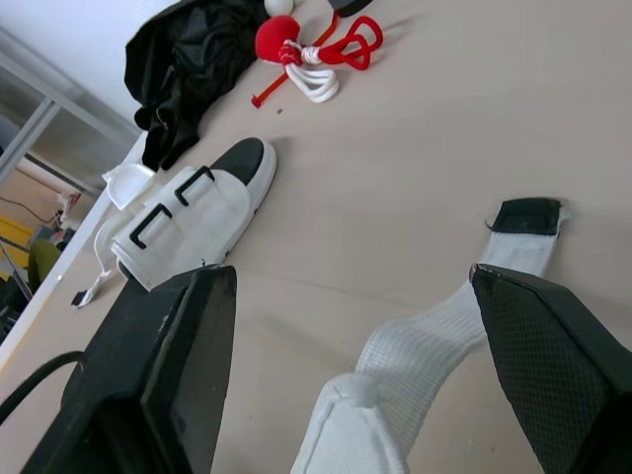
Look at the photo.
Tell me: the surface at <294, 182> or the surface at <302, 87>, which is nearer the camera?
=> surface at <294, 182>
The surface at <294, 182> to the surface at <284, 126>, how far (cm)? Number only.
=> 8.7
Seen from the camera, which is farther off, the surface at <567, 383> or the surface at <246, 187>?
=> surface at <246, 187>
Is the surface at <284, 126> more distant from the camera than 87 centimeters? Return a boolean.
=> false
